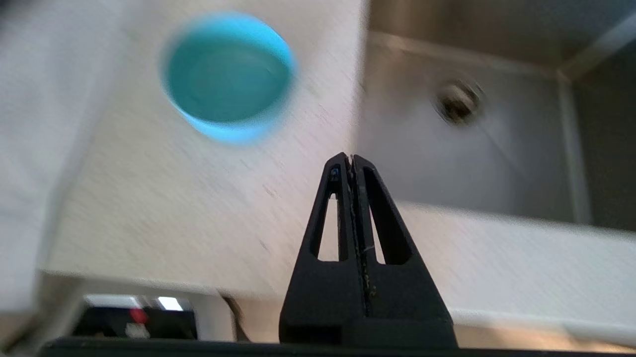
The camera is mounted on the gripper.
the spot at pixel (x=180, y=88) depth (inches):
12.0
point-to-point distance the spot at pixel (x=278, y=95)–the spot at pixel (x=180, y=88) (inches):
3.7
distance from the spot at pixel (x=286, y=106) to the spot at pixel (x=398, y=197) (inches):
12.4
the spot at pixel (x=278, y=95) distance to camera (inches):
12.9
